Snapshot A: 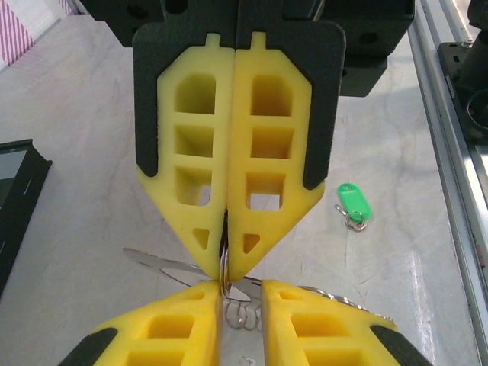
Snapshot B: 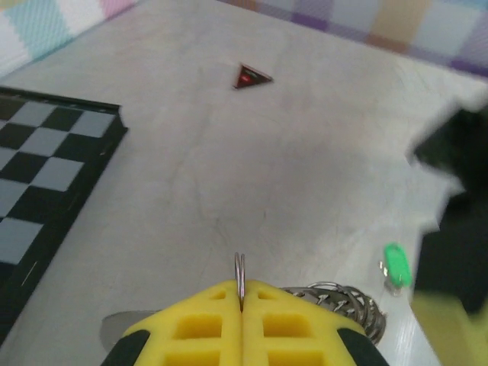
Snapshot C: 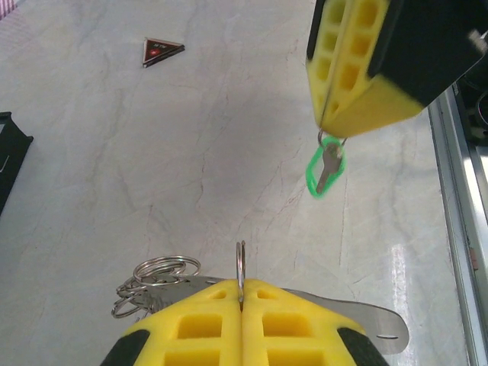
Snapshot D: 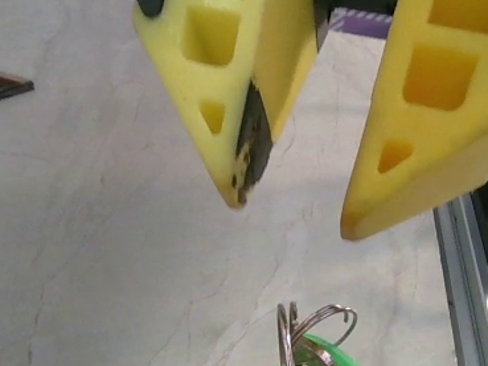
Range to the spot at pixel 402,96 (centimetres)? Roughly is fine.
9cm
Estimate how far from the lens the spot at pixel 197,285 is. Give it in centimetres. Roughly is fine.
32cm
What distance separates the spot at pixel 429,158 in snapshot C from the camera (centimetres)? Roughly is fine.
32cm
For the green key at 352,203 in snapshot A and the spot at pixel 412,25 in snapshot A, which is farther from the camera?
the spot at pixel 412,25 in snapshot A
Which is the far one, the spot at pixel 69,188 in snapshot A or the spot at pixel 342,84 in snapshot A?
the spot at pixel 69,188 in snapshot A
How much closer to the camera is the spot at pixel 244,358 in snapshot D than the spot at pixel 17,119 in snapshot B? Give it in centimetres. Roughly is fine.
8cm
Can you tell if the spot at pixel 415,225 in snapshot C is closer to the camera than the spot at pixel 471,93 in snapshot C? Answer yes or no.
yes
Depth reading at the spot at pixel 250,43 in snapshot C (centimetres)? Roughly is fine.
45cm
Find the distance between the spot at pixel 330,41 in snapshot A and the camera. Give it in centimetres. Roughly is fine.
7cm
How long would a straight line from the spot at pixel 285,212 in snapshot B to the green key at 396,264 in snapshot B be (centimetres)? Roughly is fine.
13cm
